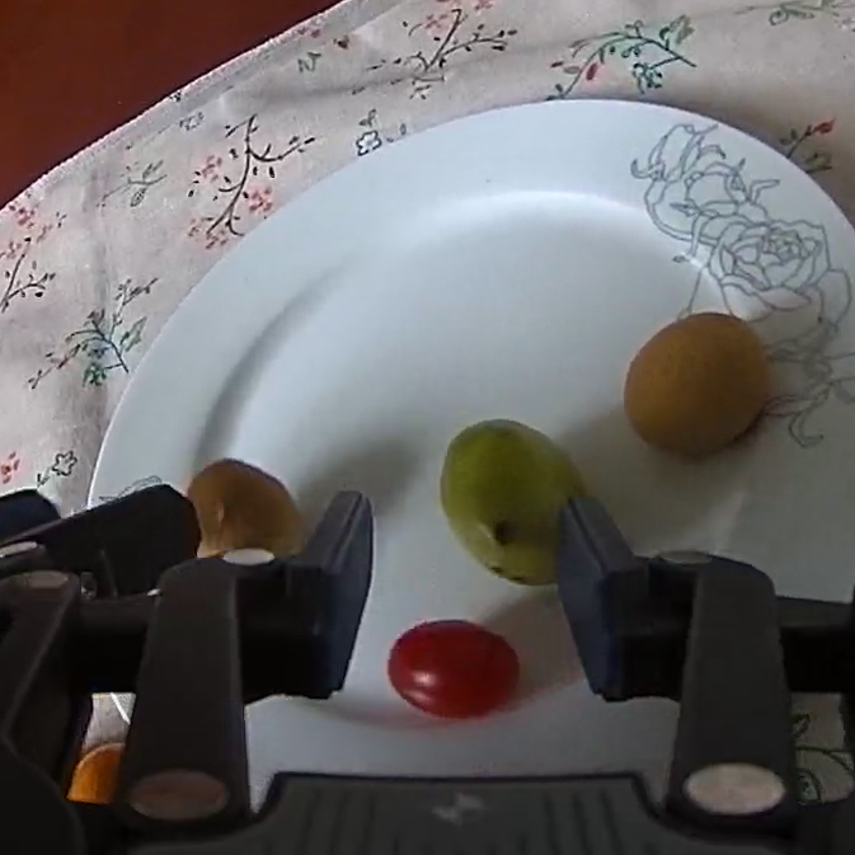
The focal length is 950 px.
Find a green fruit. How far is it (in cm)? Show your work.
Pixel: (506, 480)
Endpoints: (481, 563), (533, 428)
Apparent span = sqrt((533 - 481)**2 + (563 - 428)**2) = 145 px
Physical span ~ 2.9 cm
Depth = focal length * physical span / apparent span = 950 * 2.9 / 145 = 19.0 cm
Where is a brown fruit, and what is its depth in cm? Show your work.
Pixel: (696, 389)
Endpoints: (630, 423), (762, 349)
Apparent span = sqrt((762 - 630)**2 + (423 - 349)**2) = 151 px
Physical span ~ 3.0 cm
Depth = focal length * physical span / apparent span = 950 * 3.0 / 151 = 18.9 cm
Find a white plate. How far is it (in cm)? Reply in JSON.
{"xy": [492, 262], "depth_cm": 25.6}
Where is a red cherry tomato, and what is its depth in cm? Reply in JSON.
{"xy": [456, 670], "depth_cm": 16.7}
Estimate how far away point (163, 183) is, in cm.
34.6
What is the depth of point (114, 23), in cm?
35.4
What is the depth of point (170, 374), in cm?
26.6
